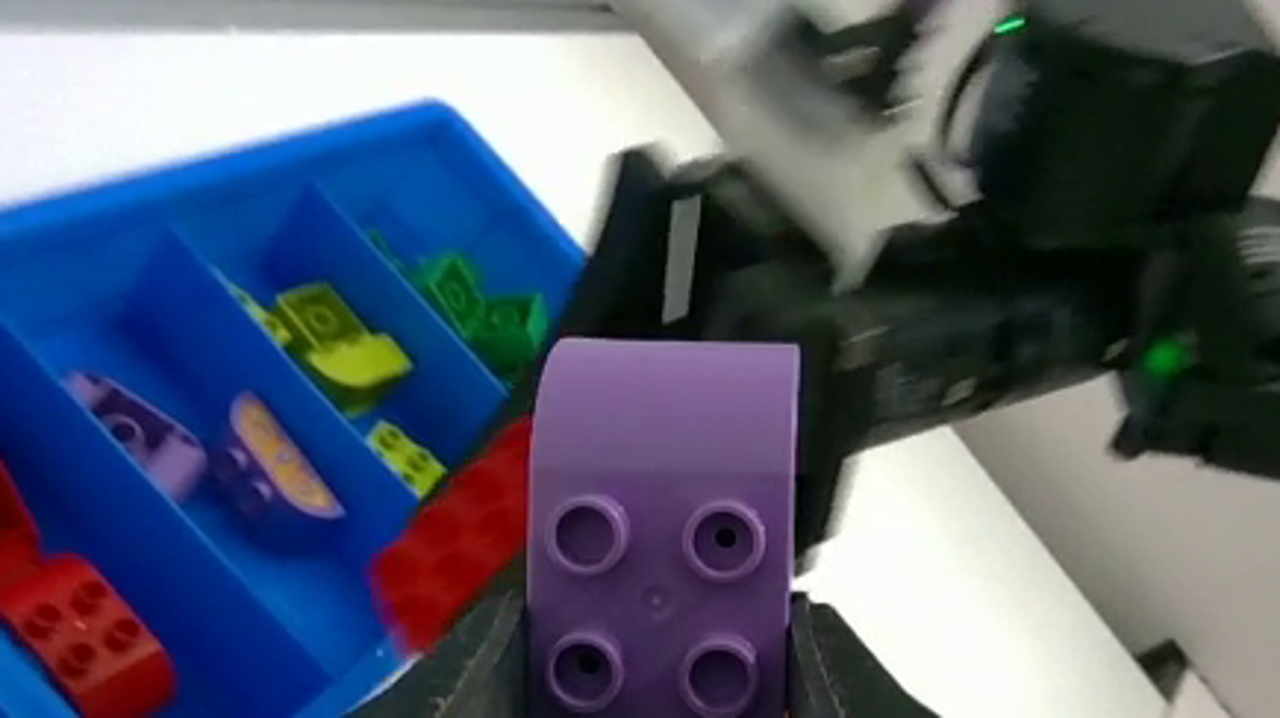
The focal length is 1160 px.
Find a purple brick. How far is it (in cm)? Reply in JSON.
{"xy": [663, 439], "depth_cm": 13.8}
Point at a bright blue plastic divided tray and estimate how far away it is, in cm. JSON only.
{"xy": [107, 278], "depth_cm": 43.5}
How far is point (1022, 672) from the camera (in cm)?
78.4
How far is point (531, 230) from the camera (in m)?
0.568
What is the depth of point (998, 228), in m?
0.307
